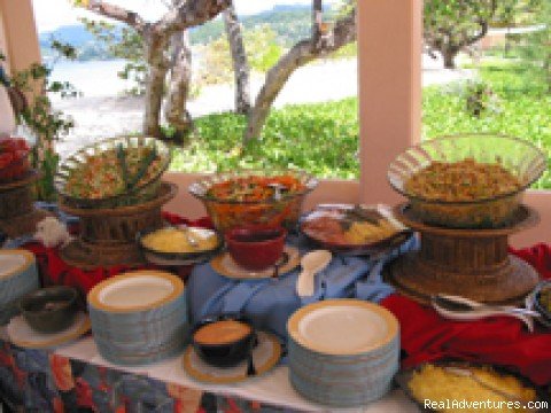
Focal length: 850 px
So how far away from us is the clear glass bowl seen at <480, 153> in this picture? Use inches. It's 83.5 inches away.
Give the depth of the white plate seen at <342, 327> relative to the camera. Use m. Somewhere near 1.851 meters.
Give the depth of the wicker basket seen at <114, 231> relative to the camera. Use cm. About 234.8 centimeters from the camera.
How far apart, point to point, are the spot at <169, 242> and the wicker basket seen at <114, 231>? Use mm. 180 millimeters
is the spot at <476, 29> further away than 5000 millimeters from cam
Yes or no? no
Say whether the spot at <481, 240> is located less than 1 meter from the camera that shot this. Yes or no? no
